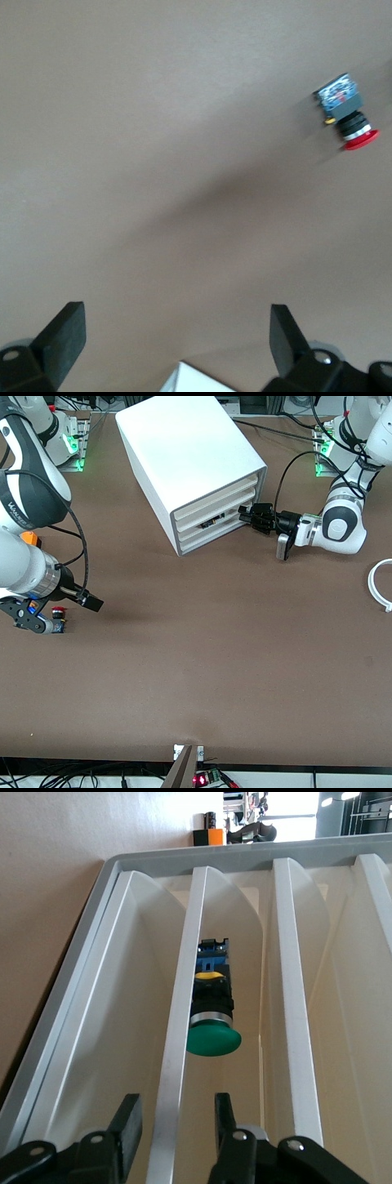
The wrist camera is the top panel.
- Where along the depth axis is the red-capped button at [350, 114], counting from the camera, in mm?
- Looks like 342 millimeters.
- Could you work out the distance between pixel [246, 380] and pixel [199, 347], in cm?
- approx 9.4 centimeters
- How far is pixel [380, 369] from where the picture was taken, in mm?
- Somewhere near 96 millimeters.
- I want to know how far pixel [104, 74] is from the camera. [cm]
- Estimated at 37.5 centimeters.
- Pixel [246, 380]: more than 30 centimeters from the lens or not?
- yes
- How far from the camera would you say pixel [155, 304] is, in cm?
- Looks like 46.3 centimeters.
